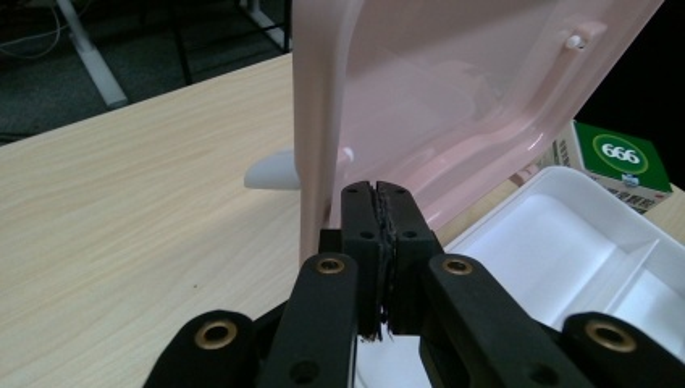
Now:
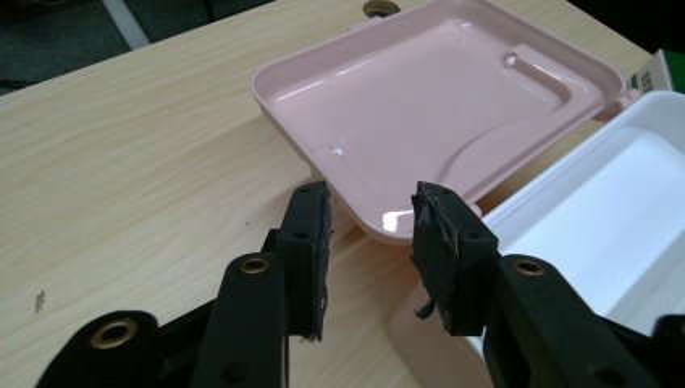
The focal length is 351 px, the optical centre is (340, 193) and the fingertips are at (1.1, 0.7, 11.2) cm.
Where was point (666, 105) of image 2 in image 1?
[563, 178]
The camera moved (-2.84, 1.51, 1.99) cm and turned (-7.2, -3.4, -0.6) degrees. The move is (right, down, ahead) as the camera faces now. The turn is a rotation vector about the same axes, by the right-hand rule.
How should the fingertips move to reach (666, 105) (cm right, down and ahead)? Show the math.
Match in image 1: (563, 178)
Lens distortion: small
With the camera's turn undone = (563, 178) rotated by (7.2, 3.4, 0.6) degrees = (597, 134)
Parallax in x = 597 − 666 = -69 px
Pixels from centre = 597 − 340 = 257 px
Depth = (focal length × move right − pixels from centre × move ahead) / parallax = (351 × (-2.84) − 257 × 1.99) / (-69) = (-996.84 − 511.43) / (-69) = -1508.27 / (-69) = 21.9 cm
Right of the camera ≈ 20.5 cm
Down from the camera ≈ -5.5 cm
From the fingertips = (right, down, depth) − fingertips = (20.5, -5.5, 21.9) − (1.1, 0.7, 11.2) = (19.4, -6.2, 10.7) cm
Between the fingers? no
